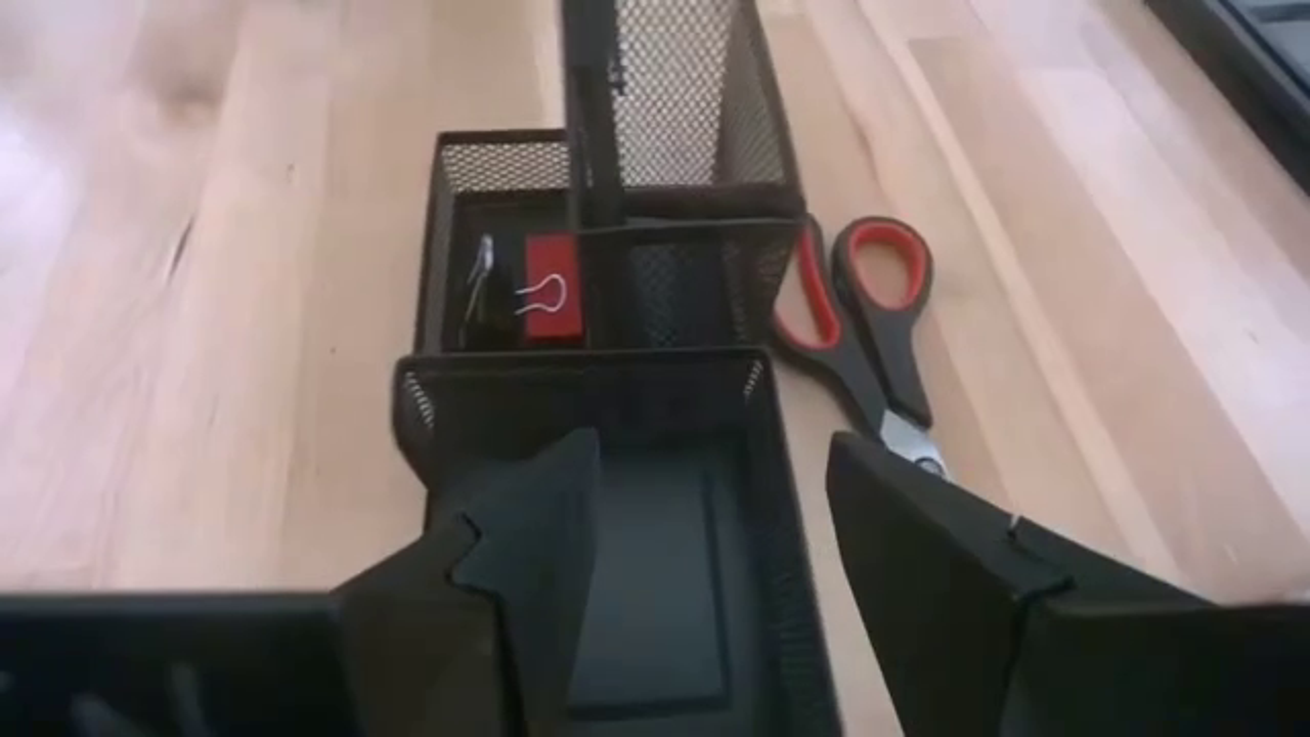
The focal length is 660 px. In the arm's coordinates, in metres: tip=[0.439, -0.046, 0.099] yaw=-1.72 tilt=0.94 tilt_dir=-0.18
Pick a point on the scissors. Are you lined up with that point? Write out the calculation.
Scissors: pixel (856, 357)
Spot straight below the gripper: (677, 620)
Error right in the image ≈ 0.065 m
Error up in the image ≈ 0.087 m
Image right, in the arm's axes = (cos(yaw), sin(yaw)) = (cos(-1.72), sin(-1.72)) = (-0.149, -0.989)
Image up, in the arm's axes = (-sin(yaw), cos(yaw)) = (0.989, -0.149)
Move = error right · image right + error up · image up = 0.065 · (-0.149, -0.989) + 0.087 · (0.989, -0.149) = (0.076, -0.077) m
Target = tip + move = (0.439, -0.046) + (0.076, -0.077) = (0.515, -0.123) m
Length of the move = √(0.076² + (-0.077)²) = 0.108 m
Lined up (within 0.02 m)? 0.108 ≥ 0.02, so no
